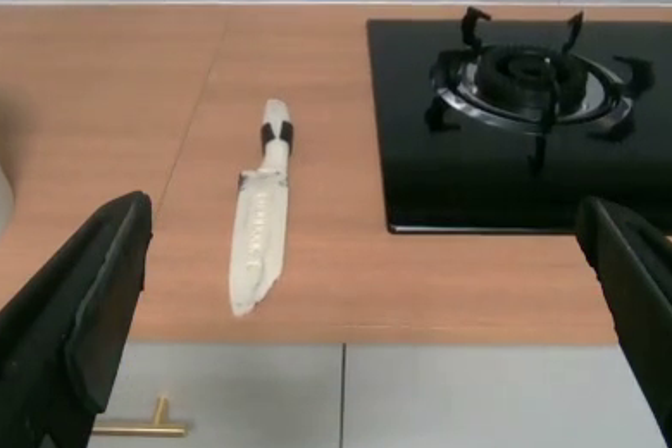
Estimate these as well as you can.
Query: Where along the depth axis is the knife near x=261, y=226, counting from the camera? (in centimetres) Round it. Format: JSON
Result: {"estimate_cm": 44}
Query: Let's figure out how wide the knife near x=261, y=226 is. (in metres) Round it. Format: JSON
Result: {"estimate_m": 0.04}
